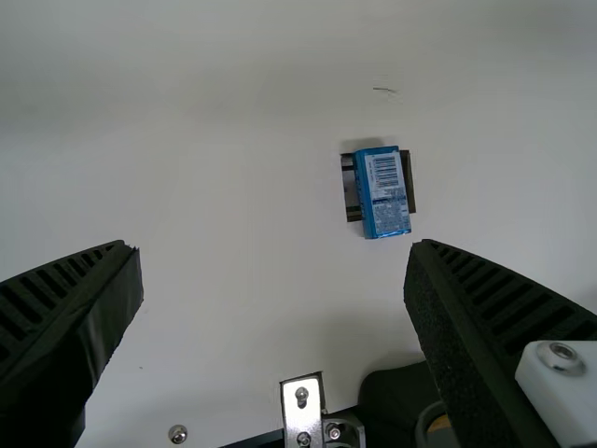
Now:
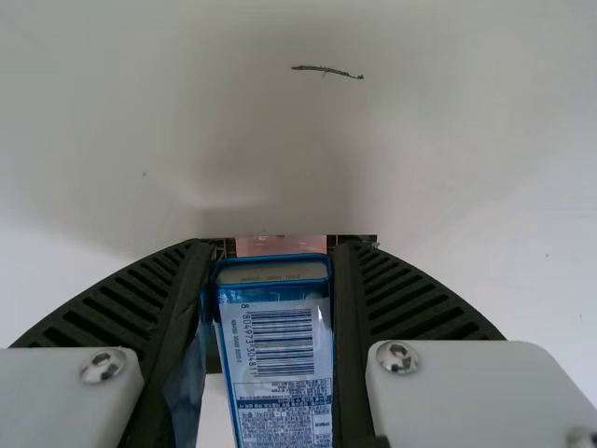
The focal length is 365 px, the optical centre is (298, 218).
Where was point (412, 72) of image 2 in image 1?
[404, 86]
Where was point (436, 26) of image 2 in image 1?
[407, 73]
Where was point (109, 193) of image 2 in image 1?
[310, 129]
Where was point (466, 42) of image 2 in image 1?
[417, 77]
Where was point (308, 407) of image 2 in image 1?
[398, 201]
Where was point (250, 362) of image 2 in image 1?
[376, 180]
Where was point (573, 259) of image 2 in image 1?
[470, 151]
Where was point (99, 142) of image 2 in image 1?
[308, 110]
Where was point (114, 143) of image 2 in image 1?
[313, 110]
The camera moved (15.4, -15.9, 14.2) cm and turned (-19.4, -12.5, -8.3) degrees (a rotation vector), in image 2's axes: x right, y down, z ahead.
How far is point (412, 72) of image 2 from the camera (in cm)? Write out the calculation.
Match in image 1: (404, 86)
Lens distortion: small
With the camera's turn undone = (404, 86) rotated by (19.4, 12.5, 8.3) degrees = (571, -77)
Parallax in x = 571 - 412 = 159 px
Pixels from centre = 571 - 298 = 273 px
Depth = (focal length × move right - pixels from centre × move ahead) / parallax = (365 × 15.4 - 273 × 14.2) / 159 = (5621 - 3876.6) / 159 = 1744.4 / 159 = 11.0 cm
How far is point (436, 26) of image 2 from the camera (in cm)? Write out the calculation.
Match in image 1: (407, 73)
Lens distortion: small
With the camera's turn undone = (407, 73) rotated by (19.4, 12.5, 8.3) degrees = (582, -98)
Parallax in x = 582 - 436 = 146 px
Pixels from centre = 582 - 298 = 284 px
Depth = (focal length × move right - pixels from centre × move ahead) / parallax = (365 × 15.4 - 284 × 14.2) / 146 = (5621 - 4032.8) / 146 = 1588.2 / 146 = 10.9 cm
